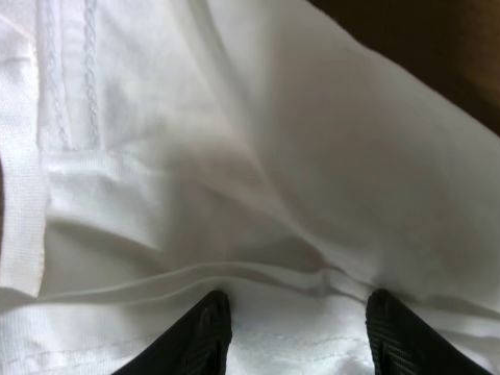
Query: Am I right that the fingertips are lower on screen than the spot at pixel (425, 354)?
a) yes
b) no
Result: b) no
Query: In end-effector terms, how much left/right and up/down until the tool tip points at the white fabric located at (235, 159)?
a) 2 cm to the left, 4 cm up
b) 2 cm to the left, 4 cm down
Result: a) 2 cm to the left, 4 cm up
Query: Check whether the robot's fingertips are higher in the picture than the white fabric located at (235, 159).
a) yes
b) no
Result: b) no
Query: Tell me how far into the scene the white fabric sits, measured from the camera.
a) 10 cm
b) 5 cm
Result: a) 10 cm
